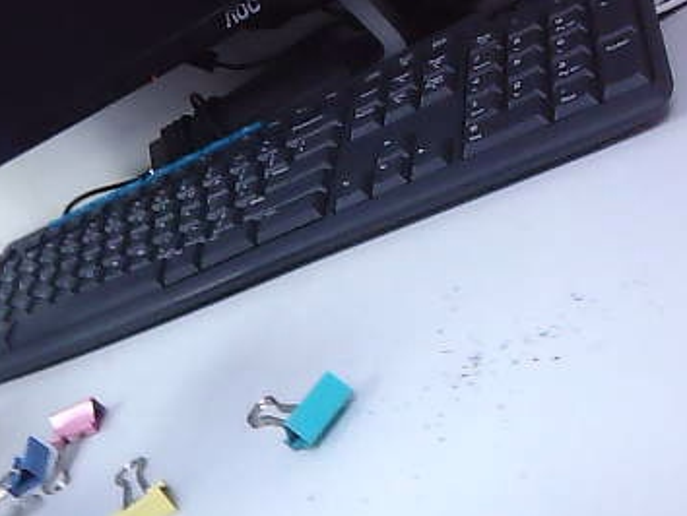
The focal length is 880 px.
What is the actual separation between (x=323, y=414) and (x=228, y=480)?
0.045m

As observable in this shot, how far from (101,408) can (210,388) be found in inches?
2.69

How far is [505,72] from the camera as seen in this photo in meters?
0.407

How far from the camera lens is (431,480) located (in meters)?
0.256

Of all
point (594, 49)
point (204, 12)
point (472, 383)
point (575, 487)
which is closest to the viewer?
point (575, 487)

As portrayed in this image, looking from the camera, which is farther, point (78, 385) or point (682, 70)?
point (78, 385)

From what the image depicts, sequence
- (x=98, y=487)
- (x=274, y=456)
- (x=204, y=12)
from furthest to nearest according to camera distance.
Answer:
(x=204, y=12) → (x=98, y=487) → (x=274, y=456)

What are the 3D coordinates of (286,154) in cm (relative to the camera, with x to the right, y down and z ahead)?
(-3.0, -5.4, 46.9)

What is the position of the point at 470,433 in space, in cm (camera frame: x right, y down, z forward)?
(3.8, 5.2, 26.3)

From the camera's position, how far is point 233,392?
0.354 meters

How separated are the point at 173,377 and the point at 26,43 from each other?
0.266 meters

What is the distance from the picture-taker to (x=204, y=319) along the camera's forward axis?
42.7cm

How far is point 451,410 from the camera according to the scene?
0.910 ft

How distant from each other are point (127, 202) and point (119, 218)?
1.7 centimetres

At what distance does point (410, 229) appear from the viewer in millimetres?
391

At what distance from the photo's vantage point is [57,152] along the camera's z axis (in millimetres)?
713

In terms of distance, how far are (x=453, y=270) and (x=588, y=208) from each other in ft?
0.175

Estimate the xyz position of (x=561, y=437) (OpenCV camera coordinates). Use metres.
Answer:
(0.060, 0.049, 0.245)

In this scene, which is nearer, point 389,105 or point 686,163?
point 686,163

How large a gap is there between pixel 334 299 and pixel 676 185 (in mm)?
137

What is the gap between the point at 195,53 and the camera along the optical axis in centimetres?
52.7

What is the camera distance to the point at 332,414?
29.6 centimetres

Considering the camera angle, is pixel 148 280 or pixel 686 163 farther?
pixel 148 280
